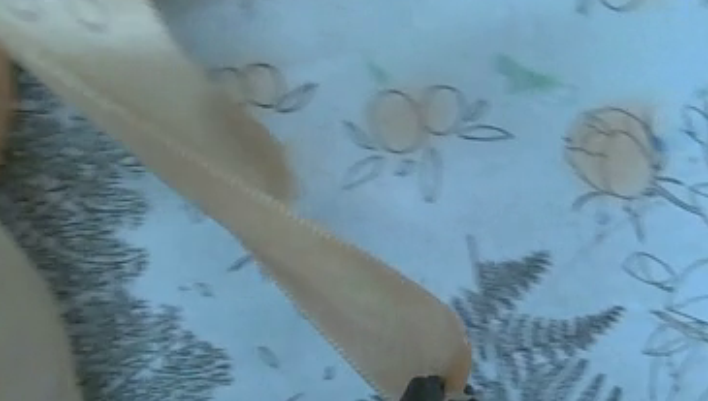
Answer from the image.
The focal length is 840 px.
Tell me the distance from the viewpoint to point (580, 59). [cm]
15.9 cm

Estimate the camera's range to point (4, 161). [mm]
204 mm

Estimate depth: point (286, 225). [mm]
147 mm

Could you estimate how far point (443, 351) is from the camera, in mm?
150 mm

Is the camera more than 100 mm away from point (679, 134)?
yes

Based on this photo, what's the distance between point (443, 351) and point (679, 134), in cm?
6.2 cm

